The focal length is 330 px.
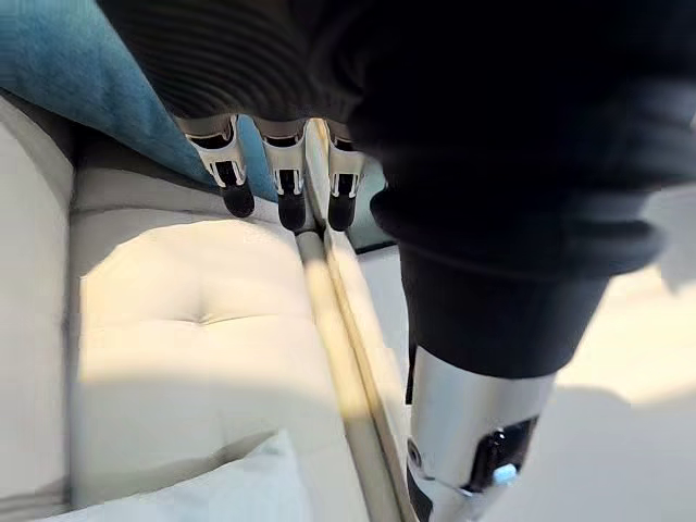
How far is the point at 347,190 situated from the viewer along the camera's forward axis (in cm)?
17.0

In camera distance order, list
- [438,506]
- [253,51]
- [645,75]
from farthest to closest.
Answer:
[438,506] > [253,51] > [645,75]

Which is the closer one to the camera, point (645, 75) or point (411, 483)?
point (645, 75)

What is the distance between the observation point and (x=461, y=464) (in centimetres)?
8.3

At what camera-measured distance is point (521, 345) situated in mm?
65

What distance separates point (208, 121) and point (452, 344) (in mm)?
95

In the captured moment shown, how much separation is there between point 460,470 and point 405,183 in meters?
0.072

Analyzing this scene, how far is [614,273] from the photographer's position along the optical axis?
2.29 inches

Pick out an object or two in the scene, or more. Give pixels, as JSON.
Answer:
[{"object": "teal cushion", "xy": [77, 77]}]

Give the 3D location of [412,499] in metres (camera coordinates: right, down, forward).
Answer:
(0.017, 0.070, 0.101)

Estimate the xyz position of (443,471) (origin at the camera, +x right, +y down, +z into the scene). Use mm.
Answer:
(23, 52, 86)

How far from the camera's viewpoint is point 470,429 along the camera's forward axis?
7.7 cm

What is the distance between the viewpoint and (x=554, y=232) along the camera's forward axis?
2.15 inches

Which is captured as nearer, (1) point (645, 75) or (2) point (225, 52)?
(1) point (645, 75)

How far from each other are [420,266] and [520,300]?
19 millimetres

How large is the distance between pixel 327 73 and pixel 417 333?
5.9 cm

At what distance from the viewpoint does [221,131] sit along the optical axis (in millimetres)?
119

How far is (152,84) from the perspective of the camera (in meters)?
0.082
